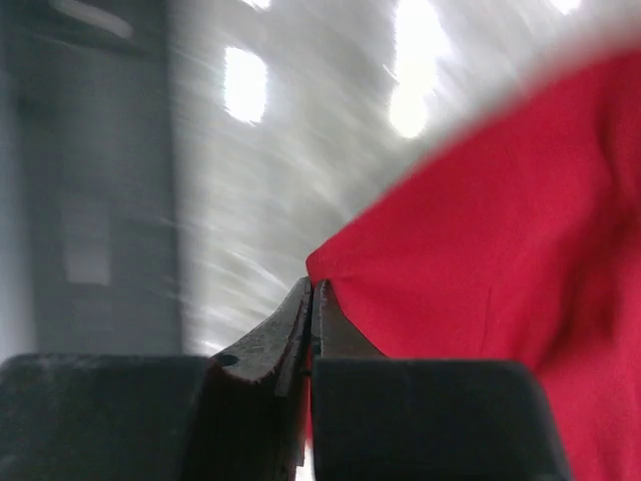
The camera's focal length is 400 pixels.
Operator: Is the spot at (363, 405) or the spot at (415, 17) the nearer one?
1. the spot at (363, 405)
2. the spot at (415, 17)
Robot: 1
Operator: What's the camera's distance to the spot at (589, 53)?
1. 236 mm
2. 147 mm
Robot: 1
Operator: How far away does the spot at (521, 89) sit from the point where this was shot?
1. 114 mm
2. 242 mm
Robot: 2
